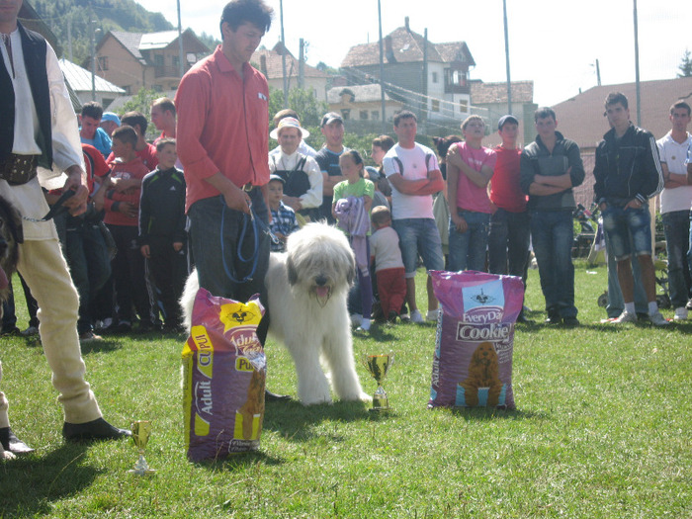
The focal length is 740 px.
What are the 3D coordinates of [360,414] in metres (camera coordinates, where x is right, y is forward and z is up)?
(0.09, 4.50, -0.95)

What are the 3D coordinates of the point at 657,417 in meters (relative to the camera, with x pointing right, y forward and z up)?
(1.78, 4.20, -0.90)

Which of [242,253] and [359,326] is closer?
[242,253]

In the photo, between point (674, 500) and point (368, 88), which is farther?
point (368, 88)

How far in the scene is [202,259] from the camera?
444cm

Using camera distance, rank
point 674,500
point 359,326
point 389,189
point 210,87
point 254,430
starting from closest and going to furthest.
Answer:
point 674,500
point 254,430
point 210,87
point 359,326
point 389,189

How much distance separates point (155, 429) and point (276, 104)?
32.9 metres

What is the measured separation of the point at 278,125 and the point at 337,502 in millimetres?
6012

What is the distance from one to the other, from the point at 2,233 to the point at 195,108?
142 centimetres

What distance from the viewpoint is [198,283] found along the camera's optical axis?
15.4 ft

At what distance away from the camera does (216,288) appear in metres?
4.44

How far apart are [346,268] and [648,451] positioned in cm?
213

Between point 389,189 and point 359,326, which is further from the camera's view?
point 389,189

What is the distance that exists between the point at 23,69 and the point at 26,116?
8.8 inches

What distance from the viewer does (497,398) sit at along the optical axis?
14.6 feet

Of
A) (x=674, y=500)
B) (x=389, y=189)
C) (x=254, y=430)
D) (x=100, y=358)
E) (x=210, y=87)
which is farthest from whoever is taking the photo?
(x=389, y=189)

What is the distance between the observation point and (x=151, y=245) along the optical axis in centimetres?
802

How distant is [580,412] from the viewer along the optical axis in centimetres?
436

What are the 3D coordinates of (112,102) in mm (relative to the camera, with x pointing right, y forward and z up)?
(-13256, 41719, 8912)

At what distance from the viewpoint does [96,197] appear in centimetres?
760

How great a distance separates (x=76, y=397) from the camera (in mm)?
3686

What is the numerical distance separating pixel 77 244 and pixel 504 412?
189 inches

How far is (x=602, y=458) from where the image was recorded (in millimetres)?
3410
